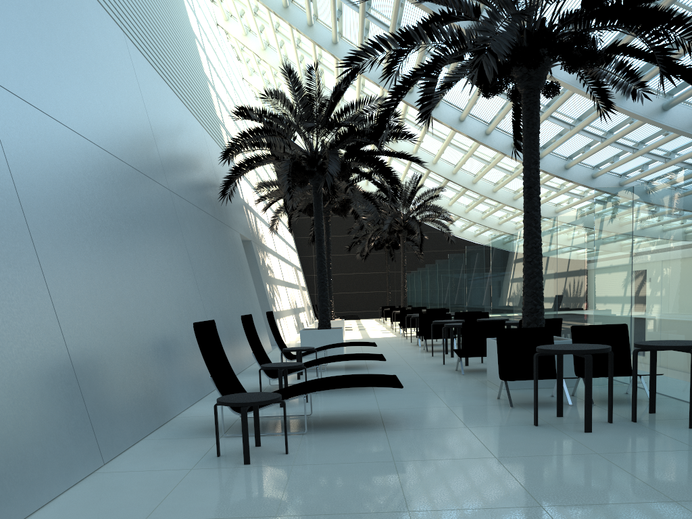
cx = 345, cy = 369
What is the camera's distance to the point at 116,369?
5.75 meters

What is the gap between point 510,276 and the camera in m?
13.5

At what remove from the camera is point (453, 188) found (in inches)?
1124

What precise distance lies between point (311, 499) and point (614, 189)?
20.6ft

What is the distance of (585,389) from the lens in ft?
17.8

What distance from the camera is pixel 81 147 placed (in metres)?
6.34

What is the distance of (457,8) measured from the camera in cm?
787

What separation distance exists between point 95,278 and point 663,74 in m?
6.60

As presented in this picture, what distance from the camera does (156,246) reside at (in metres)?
8.09

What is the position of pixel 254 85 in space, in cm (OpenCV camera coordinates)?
(-478, -1482, 3078)

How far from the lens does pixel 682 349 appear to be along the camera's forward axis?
5.42m

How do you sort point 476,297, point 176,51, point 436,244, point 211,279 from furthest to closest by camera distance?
point 436,244, point 476,297, point 176,51, point 211,279

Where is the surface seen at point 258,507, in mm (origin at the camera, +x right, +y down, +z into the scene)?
(-567, 898, 3814)

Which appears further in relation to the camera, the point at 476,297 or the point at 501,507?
the point at 476,297

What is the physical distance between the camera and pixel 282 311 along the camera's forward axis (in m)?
21.1

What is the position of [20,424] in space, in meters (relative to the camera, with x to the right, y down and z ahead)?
(-2.20, 0.37, 3.99)

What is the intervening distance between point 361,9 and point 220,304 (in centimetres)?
991

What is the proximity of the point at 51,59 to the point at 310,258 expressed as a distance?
32430 mm

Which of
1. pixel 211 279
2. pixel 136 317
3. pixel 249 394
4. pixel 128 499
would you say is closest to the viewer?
pixel 128 499

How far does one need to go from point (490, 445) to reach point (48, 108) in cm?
531

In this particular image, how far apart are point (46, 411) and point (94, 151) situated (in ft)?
12.3

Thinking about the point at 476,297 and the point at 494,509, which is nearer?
the point at 494,509

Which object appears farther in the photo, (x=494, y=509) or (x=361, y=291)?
(x=361, y=291)
